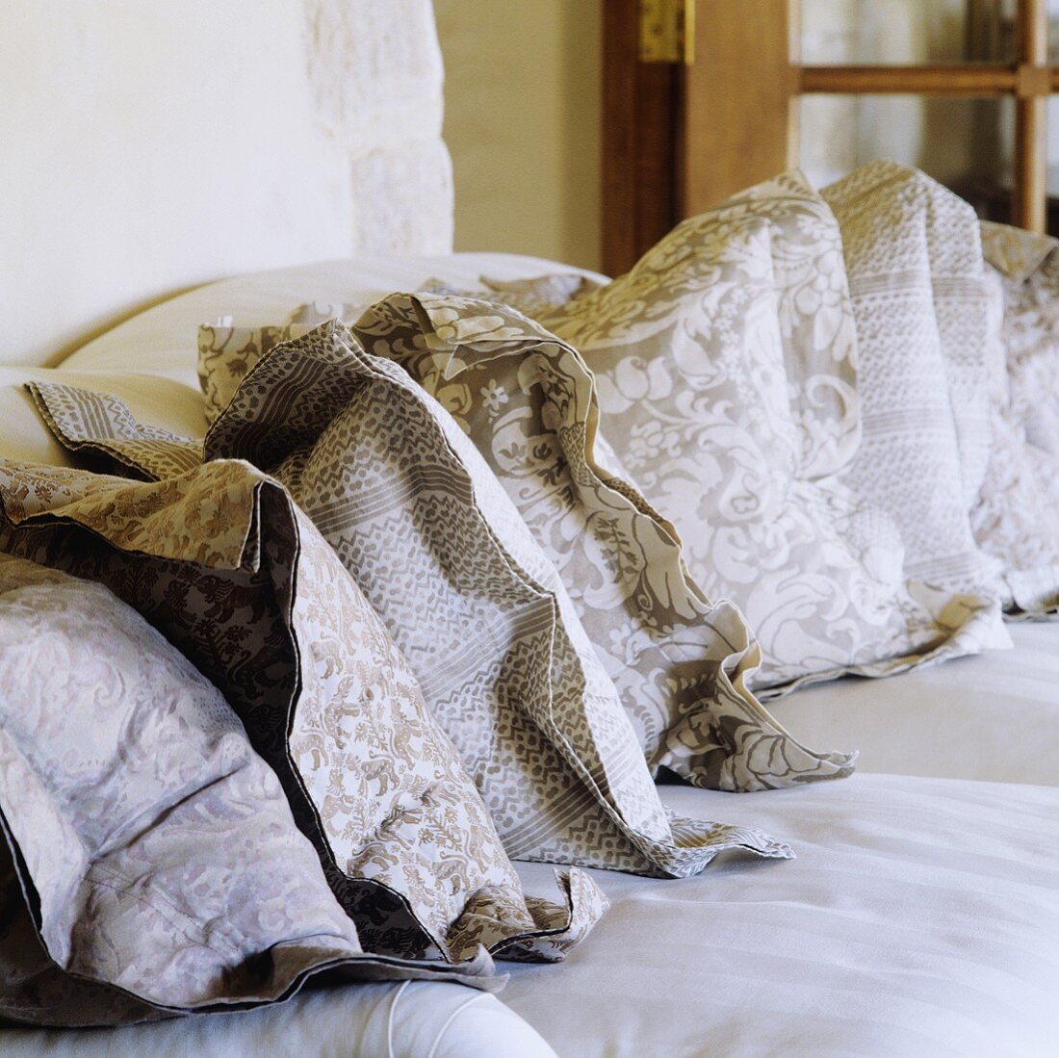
Q: will need to grip the grey patterned cushion seen at (759, 437), how wide is it
A: Roughly 0.44 m.
Q: The cushion seen at (478, 609) and the grey patterned cushion seen at (759, 437): which is further from the camera?
A: The grey patterned cushion is the farther one.
Q: Q: distance between the grey patterned cushion seen at (759, 437) and the cushion seen at (478, 609)?
A: Around 0.48 m.
